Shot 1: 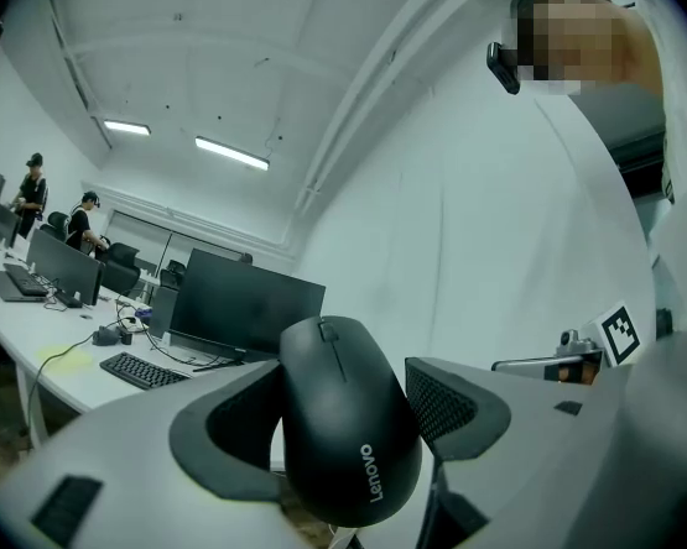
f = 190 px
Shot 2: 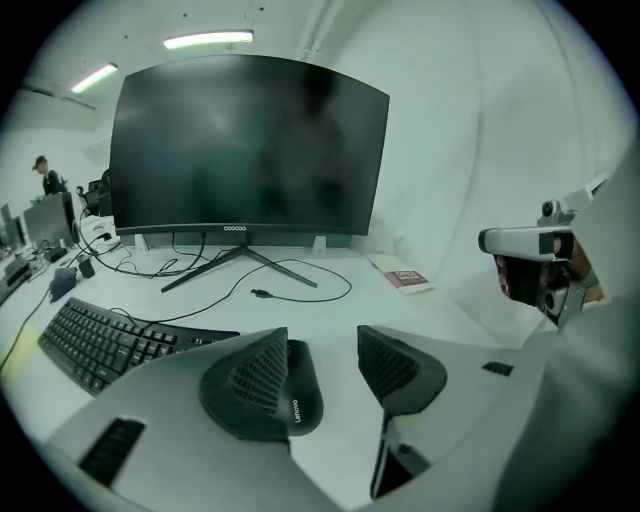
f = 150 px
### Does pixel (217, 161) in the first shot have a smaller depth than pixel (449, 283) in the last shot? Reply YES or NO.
NO

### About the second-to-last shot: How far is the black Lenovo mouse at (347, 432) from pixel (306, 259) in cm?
329 cm

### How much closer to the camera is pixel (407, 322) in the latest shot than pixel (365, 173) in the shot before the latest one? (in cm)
151 cm

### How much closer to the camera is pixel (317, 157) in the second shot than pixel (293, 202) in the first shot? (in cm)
343 cm

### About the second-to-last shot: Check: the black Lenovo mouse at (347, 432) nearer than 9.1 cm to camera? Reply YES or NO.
YES

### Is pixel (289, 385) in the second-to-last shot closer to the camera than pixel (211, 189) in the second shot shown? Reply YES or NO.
YES

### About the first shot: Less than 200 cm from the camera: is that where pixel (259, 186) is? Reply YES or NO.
NO

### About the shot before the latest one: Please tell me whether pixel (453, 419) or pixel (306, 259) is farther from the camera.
pixel (306, 259)

